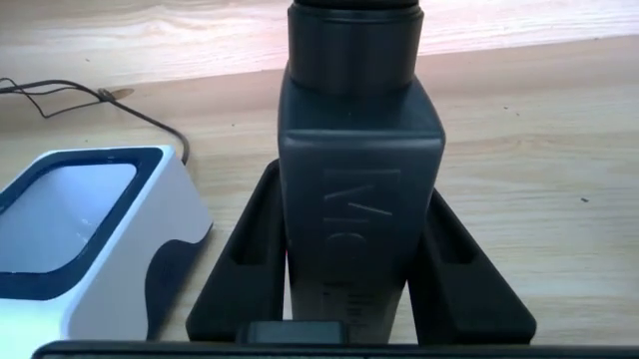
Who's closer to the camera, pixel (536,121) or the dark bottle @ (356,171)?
I'd say the dark bottle @ (356,171).
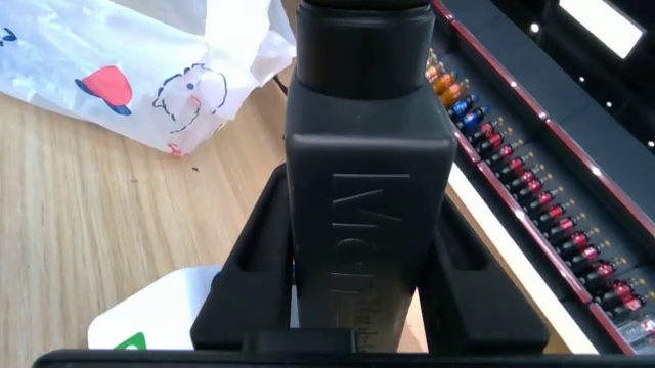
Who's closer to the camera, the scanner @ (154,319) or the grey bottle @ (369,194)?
I'd say the grey bottle.
